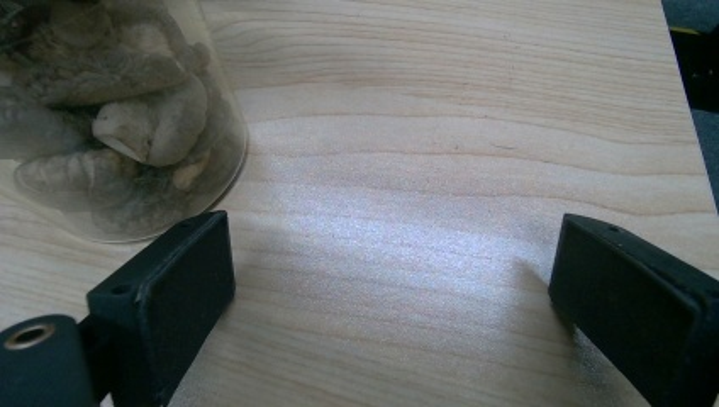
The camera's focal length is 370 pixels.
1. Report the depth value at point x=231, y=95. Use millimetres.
112 millimetres
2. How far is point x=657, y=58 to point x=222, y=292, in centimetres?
17.6 centimetres
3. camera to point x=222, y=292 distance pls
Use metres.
0.081 metres
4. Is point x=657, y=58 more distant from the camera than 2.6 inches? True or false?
true
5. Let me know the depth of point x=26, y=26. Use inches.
2.5 inches
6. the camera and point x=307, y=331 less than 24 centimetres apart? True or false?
true
